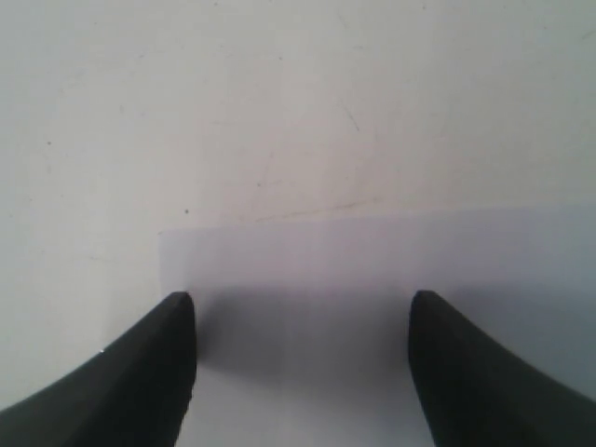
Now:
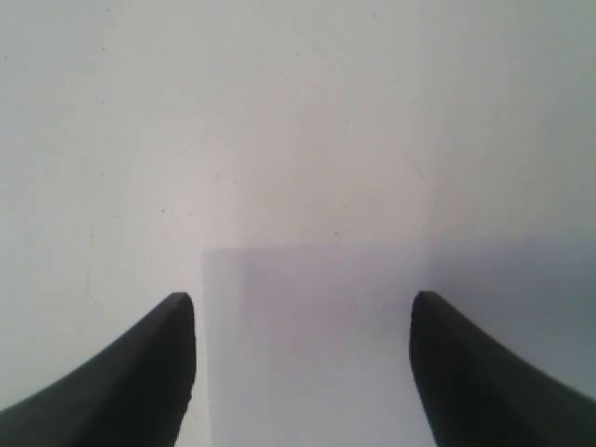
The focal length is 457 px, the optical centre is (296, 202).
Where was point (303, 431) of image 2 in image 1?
[207, 403]
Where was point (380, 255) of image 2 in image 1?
[313, 204]
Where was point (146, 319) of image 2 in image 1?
on the gripper
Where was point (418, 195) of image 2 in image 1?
[361, 138]
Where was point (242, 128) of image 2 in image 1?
[162, 42]
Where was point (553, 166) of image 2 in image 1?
[505, 118]
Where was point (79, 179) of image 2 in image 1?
out of view
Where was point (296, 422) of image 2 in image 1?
[200, 392]
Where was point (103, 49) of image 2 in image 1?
out of view
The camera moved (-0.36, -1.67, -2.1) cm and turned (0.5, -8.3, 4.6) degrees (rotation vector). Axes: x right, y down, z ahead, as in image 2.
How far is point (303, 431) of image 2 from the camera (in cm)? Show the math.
Same point in image 1: (207, 403)
Lens distortion: small
With the camera's turn undone = (207, 403) rotated by (-0.5, 8.3, -4.6) degrees = (290, 409)
Shift in y = 409 − 431 = -22 px
Pixels from centre = 409 − 202 = 207 px
Depth = (focal length × move down − pixels from centre × move ahead) ÷ shift = (457 × (-1.67) − 207 × (-2.1)) ÷ (-22) = (-763.19 − (-434.7)) ÷ (-22) = -328.49 ÷ (-22) = 14.9 cm
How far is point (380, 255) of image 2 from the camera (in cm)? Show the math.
Same point in image 1: (313, 204)
Lens distortion: small
With the camera's turn undone = (313, 204) rotated by (-0.5, 8.3, -4.6) degrees = (380, 204)
Shift in y = 204 − 255 = -51 px
Pixels from centre = 204 − 202 = 2 px
Depth = (focal length × move down − pixels from centre × move ahead) ÷ shift = (457 × (-1.67) − 2 × (-2.1)) ÷ (-51) = (-763.19 − (-4.2)) ÷ (-51) = -758.99 ÷ (-51) = 14.9 cm
